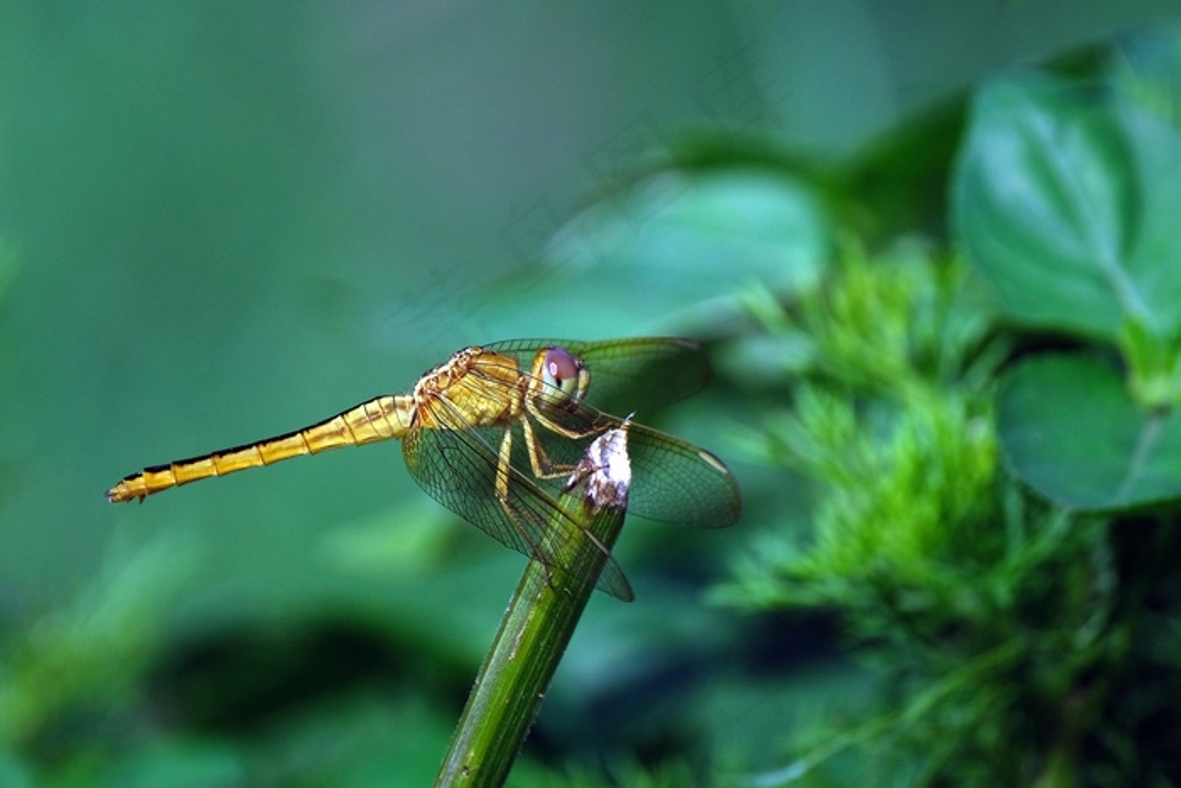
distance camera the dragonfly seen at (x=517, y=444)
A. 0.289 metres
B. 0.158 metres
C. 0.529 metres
B. 0.158 metres
